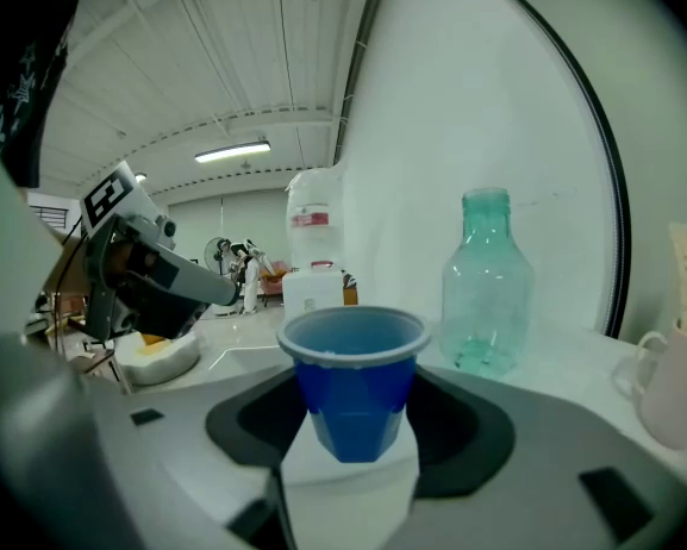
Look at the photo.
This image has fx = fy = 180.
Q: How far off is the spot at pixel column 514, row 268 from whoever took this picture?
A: 15 centimeters.
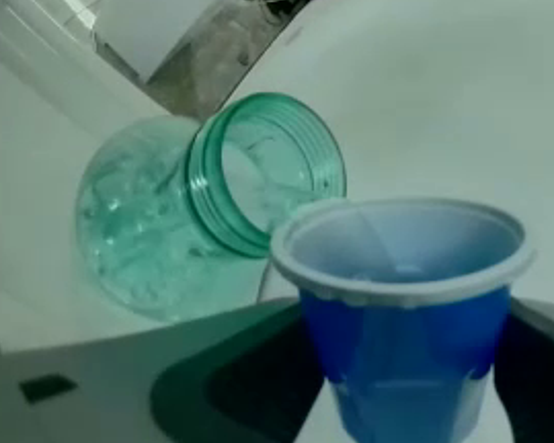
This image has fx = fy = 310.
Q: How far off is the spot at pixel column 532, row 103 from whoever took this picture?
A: 17 centimeters.
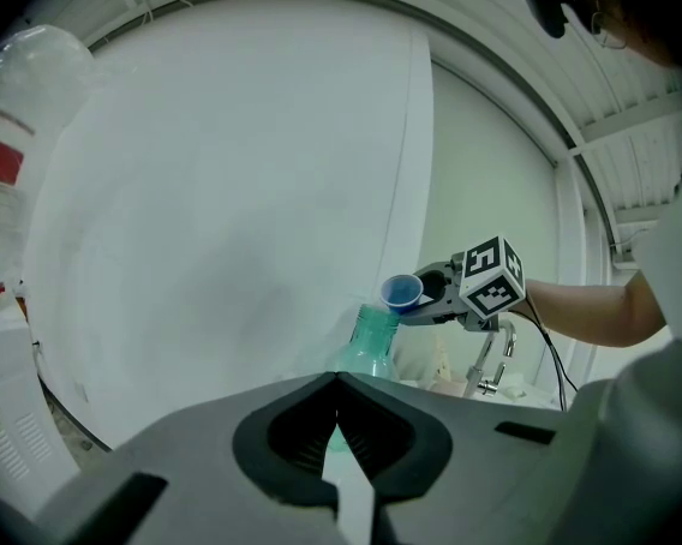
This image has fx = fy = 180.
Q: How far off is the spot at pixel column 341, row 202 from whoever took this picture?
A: 39 centimeters.
